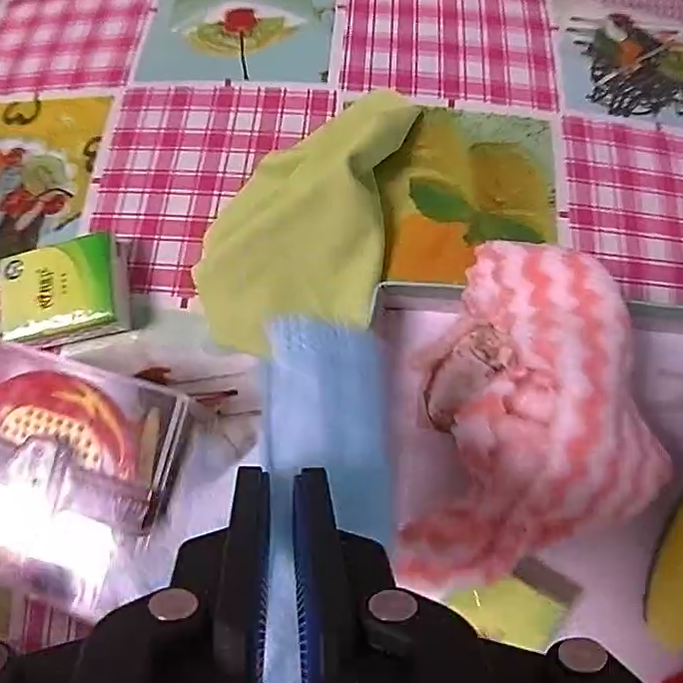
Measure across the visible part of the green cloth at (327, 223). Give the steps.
Actual size ≈ 7.8 cm
Endpoints: (234, 197), (384, 240)
Size in the image = √((384 - 234)² + (240 - 197)²) = 156 px
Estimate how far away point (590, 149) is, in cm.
28.7
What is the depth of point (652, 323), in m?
0.243
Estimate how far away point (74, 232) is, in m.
0.316
